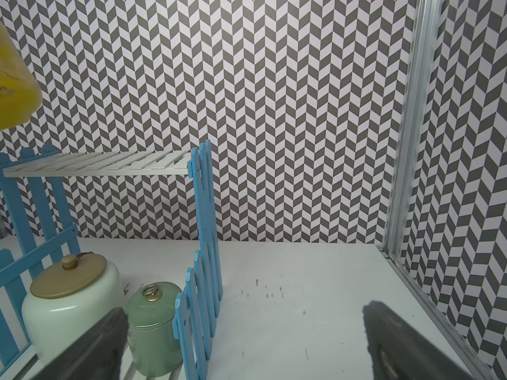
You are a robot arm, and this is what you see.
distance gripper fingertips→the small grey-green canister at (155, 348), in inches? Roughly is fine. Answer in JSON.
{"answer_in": 11}

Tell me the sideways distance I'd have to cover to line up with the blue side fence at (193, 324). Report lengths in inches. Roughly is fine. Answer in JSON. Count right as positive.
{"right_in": -2}

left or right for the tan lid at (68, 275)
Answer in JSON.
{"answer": "left"}

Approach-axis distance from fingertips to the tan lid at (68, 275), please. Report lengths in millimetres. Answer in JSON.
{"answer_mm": 194}

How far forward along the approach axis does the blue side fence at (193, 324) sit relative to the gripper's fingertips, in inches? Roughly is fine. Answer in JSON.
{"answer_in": 5}

